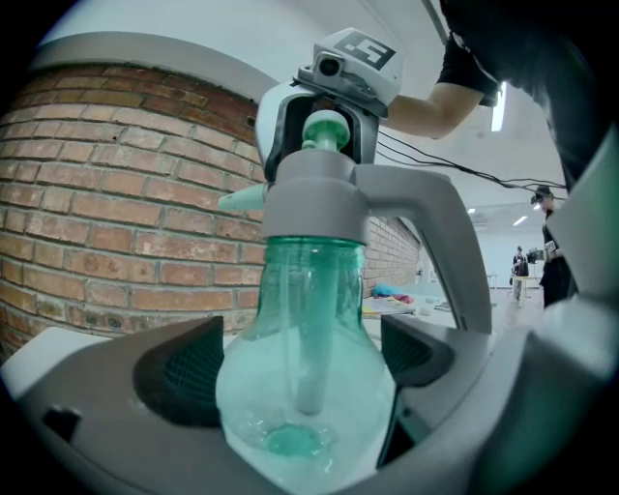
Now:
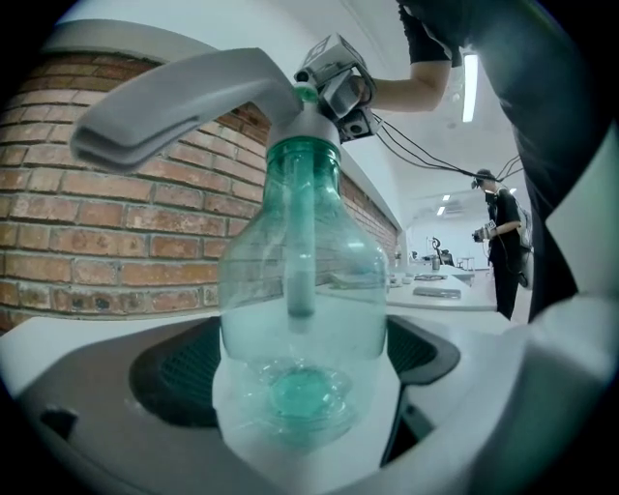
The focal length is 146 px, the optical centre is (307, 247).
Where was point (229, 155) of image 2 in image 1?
[244, 173]
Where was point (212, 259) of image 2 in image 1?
[223, 286]
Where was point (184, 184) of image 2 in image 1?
[194, 207]
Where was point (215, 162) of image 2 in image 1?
[228, 182]
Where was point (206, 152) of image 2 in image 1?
[219, 171]
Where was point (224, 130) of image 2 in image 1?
[239, 144]
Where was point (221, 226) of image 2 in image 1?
[233, 252]
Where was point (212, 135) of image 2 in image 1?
[225, 151]
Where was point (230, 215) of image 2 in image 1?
[243, 240]
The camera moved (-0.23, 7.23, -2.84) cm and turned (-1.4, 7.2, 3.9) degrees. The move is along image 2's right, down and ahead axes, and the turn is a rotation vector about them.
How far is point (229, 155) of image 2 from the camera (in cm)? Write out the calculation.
In image 1: (244, 173)
Lens distortion: too large to triangulate
Estimated depth ≈ 35.5 cm
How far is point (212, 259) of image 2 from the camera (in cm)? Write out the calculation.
In image 1: (223, 286)
Lens distortion: too large to triangulate
Estimated depth ≈ 31.8 cm
